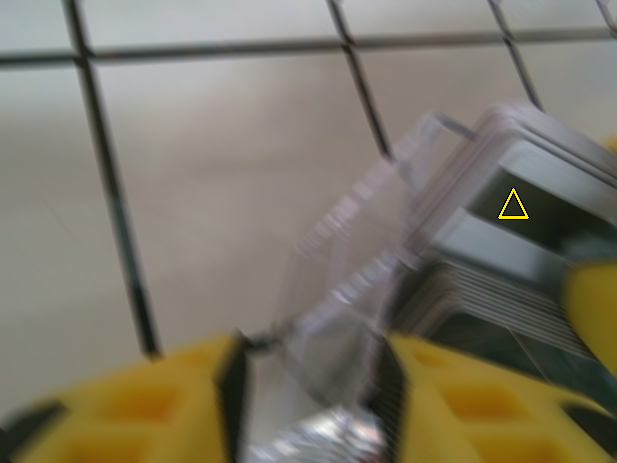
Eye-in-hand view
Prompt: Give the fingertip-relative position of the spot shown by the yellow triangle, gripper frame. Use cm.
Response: right 4.5, up 2.6, forward 2.0

